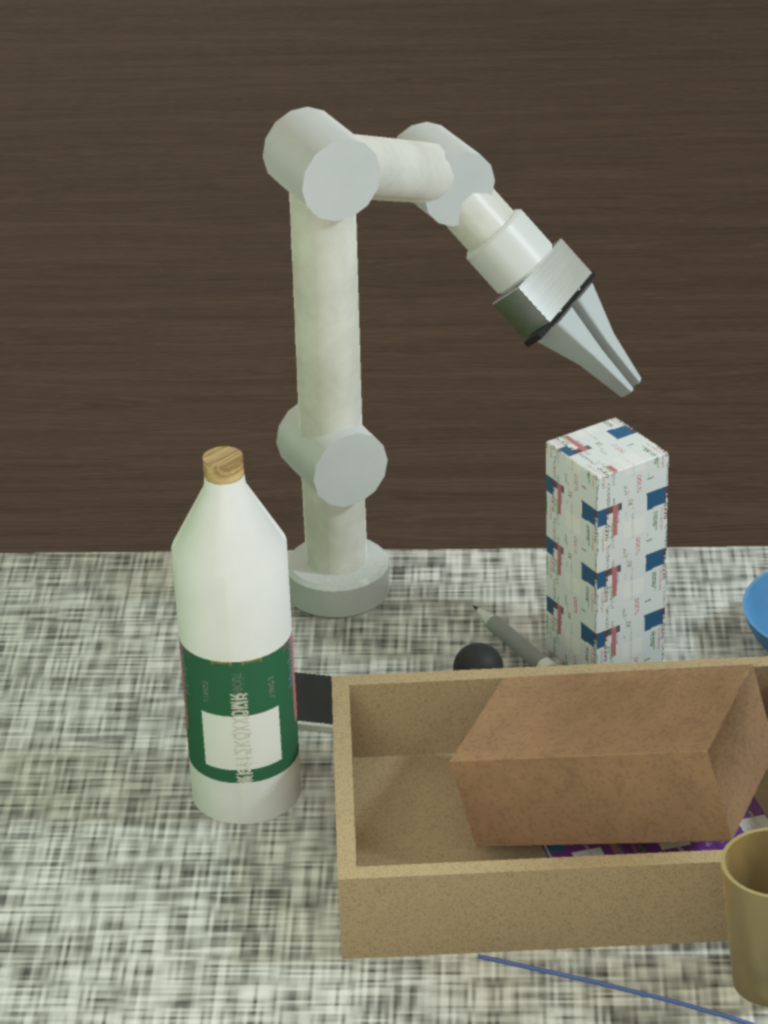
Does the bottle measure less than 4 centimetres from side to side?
No.
